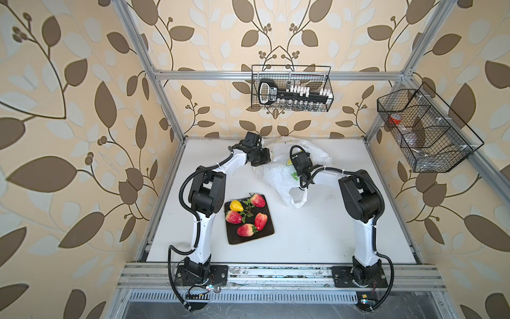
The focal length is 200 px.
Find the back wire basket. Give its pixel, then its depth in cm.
(270, 92), 85.6 cm
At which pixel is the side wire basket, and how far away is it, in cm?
(433, 139), 73.9 cm
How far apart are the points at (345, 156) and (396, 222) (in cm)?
41.1
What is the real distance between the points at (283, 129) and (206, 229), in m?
0.792
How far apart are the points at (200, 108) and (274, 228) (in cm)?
75.4
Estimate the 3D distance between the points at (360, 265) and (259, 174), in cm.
54.8
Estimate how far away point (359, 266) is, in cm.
65.9
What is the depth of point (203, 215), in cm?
59.0
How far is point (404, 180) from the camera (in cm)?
94.7
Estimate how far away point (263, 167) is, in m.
0.926
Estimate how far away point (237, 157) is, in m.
0.702
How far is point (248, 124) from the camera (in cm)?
118.9
